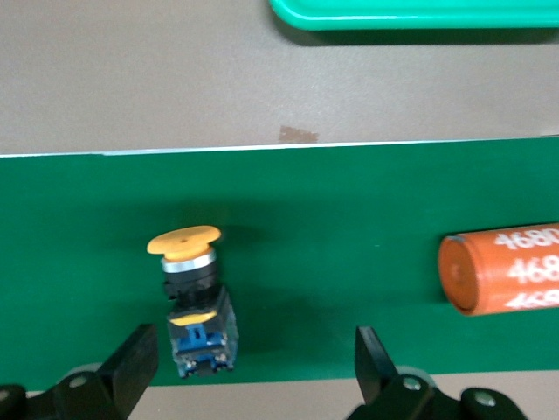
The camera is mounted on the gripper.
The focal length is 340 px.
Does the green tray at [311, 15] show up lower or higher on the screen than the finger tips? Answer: The green tray at [311, 15] is higher in the photo.
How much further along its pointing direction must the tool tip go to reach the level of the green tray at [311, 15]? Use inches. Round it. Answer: The green tray at [311, 15]: 3 in.
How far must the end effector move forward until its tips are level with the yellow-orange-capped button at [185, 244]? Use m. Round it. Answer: About 0.02 m along the axis.
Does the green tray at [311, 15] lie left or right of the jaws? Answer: Should be right.
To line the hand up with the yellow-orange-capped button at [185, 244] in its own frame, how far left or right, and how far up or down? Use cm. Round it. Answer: You'd move 4 cm left and 4 cm up.
